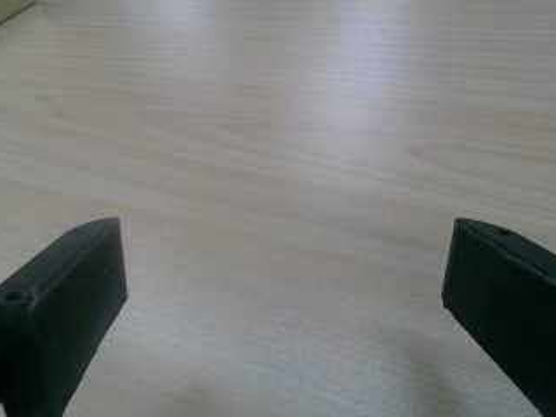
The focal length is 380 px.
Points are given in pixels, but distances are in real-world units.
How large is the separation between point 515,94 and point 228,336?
180mm

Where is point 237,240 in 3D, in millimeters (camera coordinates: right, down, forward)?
(-16, 13, 147)

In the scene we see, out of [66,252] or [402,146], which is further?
[402,146]

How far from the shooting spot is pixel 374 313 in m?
0.124

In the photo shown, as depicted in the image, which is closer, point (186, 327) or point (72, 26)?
point (186, 327)

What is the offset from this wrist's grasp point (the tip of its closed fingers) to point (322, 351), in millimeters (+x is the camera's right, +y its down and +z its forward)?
(13, 37, 4)

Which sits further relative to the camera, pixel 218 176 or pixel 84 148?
pixel 84 148

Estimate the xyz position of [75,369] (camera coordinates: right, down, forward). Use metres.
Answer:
(-0.038, 0.030, 0.068)

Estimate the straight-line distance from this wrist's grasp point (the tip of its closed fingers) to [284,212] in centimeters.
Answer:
4.2

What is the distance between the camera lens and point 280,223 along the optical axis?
5.96 inches

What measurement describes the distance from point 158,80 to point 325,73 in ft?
0.340

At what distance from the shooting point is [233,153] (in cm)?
18.1

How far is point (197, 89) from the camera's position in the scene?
0.223m

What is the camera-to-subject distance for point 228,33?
0.882 feet

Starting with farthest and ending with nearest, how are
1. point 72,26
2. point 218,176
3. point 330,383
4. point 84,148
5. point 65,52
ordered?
point 72,26, point 65,52, point 84,148, point 218,176, point 330,383

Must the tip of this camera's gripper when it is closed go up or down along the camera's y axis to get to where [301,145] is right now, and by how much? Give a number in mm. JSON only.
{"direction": "up", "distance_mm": 37}

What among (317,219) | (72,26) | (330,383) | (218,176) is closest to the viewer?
(330,383)

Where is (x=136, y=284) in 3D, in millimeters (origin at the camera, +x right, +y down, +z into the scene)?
(-53, 28, 137)

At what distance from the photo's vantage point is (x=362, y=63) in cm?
22.6

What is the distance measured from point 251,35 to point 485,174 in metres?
0.182

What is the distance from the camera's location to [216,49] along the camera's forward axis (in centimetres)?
25.4

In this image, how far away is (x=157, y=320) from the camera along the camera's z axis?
127mm

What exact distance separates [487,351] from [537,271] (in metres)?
0.023

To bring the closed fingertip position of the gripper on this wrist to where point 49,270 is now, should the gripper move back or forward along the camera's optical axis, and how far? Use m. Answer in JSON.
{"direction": "back", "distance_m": 0.048}

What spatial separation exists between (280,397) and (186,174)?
0.345 ft

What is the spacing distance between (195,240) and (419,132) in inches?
4.49

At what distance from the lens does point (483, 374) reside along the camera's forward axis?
0.111 m
